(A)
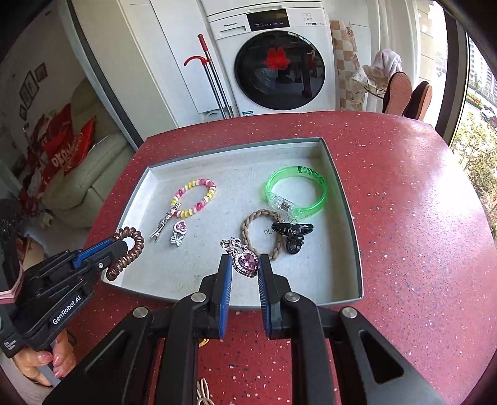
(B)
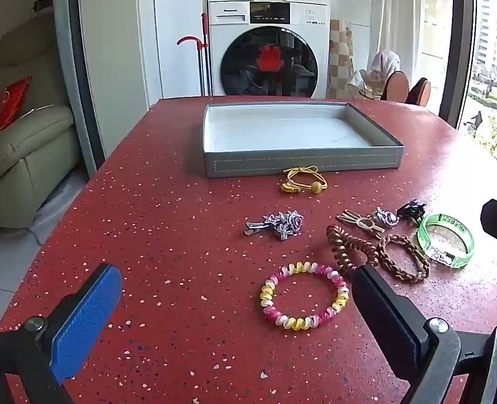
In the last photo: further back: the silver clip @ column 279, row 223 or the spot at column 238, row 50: the spot at column 238, row 50
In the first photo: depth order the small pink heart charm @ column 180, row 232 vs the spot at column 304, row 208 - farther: the small pink heart charm @ column 180, row 232
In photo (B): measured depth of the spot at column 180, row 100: 64 cm
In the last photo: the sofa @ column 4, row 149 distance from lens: 65 cm
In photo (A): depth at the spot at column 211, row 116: 114 cm
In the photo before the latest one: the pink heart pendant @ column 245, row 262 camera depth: 13 cm
